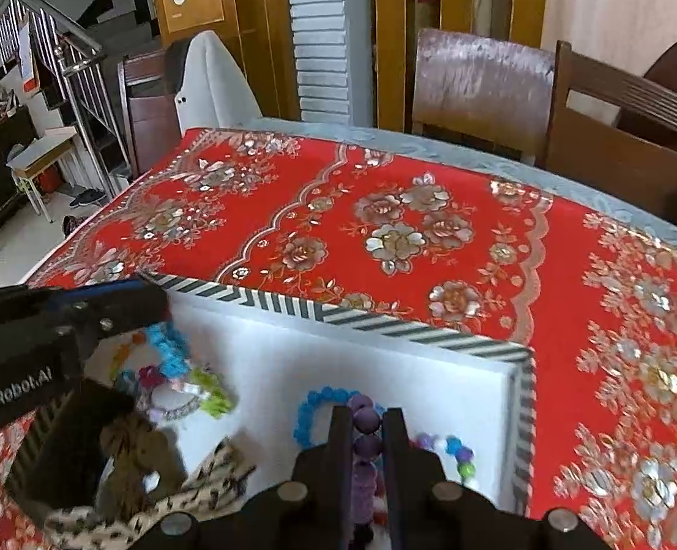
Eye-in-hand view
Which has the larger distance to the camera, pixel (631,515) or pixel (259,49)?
Pixel (259,49)
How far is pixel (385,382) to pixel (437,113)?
~83 cm
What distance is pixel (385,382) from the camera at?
~24 cm
